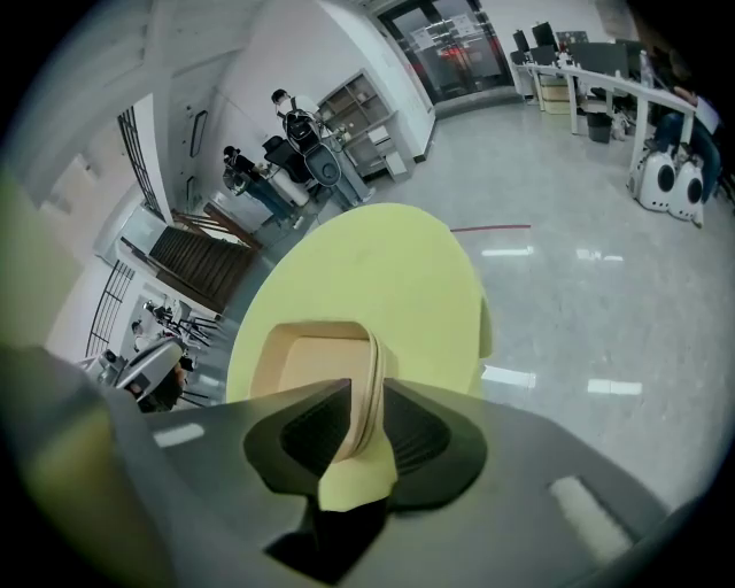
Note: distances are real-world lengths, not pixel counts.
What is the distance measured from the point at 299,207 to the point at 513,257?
10.211ft

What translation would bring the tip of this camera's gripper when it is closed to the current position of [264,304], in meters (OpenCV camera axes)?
(-0.297, -0.024, 0.365)

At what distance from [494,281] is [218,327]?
340.9 cm

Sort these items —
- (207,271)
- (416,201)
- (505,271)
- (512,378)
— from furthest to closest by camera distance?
(207,271)
(416,201)
(505,271)
(512,378)

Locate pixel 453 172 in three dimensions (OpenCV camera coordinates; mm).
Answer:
(858, -1219, 1409)

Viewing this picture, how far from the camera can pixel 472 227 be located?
1018 mm

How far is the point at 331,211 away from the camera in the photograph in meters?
2.037

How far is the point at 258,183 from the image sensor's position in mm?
2066

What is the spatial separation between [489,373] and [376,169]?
2524 millimetres

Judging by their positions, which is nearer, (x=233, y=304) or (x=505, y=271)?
(x=505, y=271)

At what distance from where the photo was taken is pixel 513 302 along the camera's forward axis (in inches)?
27.29

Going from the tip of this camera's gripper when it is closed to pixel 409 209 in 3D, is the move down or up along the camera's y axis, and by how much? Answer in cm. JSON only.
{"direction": "up", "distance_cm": 20.8}

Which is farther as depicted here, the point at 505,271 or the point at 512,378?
the point at 505,271

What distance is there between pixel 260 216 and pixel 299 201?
7.448ft

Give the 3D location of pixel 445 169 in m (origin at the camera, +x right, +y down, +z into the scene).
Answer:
(0.827, -1.333, 1.505)

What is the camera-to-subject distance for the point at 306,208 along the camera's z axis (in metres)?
2.434

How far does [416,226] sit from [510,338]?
0.747 meters

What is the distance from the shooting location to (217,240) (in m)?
3.034

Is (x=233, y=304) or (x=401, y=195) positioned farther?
(x=233, y=304)

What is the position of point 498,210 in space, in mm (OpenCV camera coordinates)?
(911, -583, 954)

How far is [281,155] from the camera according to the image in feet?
6.249

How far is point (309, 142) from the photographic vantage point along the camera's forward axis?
4.496ft

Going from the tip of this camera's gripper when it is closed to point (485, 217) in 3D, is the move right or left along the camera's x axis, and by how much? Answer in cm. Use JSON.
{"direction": "right", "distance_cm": 81.9}

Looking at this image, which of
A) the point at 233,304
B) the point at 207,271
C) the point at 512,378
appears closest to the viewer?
the point at 512,378

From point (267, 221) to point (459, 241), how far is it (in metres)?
4.802

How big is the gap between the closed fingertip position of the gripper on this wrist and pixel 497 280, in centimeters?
98.2

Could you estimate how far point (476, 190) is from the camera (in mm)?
1150
